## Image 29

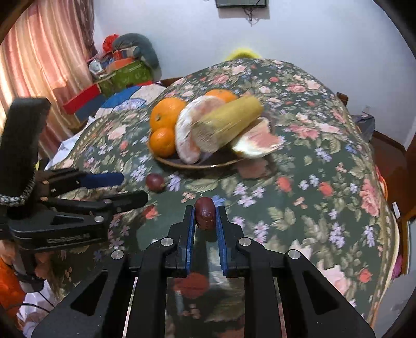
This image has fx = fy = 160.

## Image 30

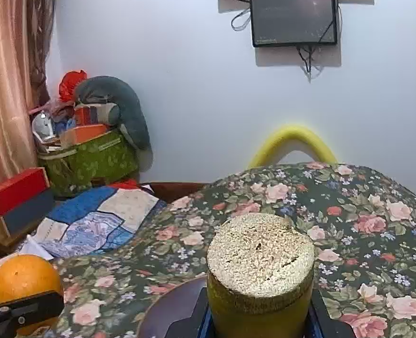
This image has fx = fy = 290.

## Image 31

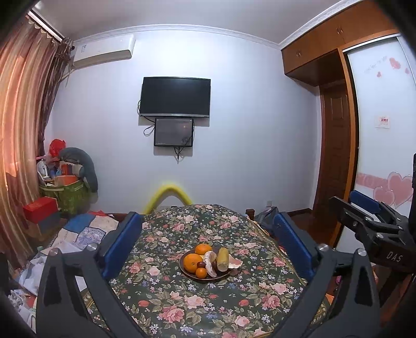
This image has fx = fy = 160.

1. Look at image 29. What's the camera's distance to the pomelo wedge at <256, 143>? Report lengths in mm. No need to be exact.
156 mm
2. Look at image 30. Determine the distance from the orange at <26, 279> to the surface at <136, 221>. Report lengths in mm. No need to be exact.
841 mm
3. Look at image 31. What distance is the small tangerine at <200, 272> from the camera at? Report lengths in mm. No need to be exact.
401 mm
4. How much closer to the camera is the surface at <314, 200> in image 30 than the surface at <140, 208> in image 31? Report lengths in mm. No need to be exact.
1085 mm
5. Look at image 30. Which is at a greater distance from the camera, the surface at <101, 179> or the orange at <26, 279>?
The surface at <101, 179>
